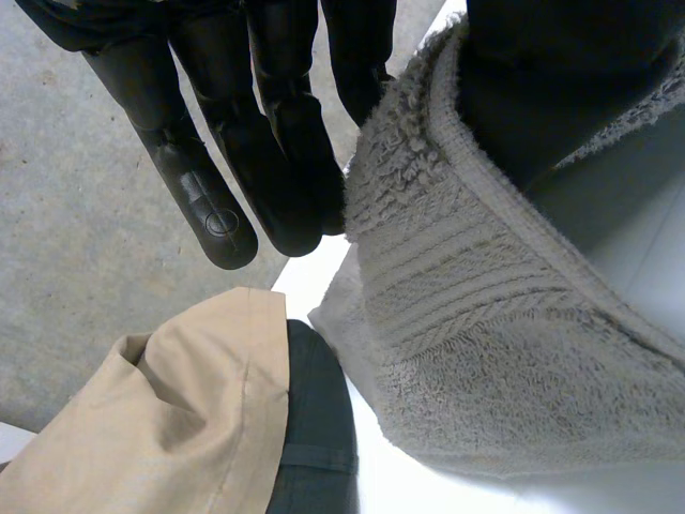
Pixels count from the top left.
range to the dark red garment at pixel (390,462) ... Not found
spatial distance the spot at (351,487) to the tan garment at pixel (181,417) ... 0.117 m
